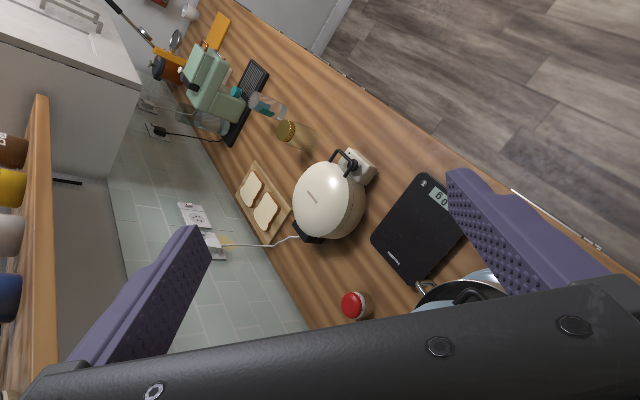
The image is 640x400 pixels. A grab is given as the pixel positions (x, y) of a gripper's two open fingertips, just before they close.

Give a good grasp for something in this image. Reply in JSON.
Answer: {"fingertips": [[355, 287], [359, 322]]}

